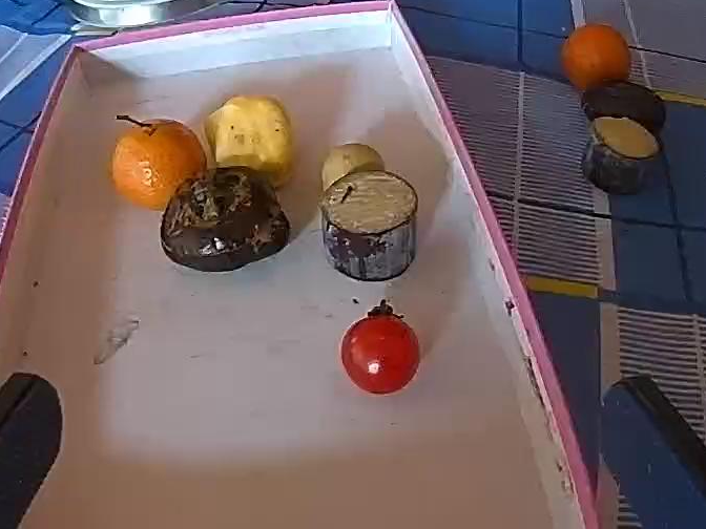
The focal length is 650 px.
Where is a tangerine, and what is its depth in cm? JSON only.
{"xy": [157, 163], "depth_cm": 26.5}
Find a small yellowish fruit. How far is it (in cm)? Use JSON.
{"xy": [353, 166], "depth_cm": 26.4}
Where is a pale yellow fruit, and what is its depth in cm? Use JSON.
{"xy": [251, 136], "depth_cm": 28.0}
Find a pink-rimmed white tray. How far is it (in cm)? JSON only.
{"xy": [526, 332], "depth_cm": 19.8}
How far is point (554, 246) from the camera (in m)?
0.261
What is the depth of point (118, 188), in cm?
27.3
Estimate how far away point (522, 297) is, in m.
0.204
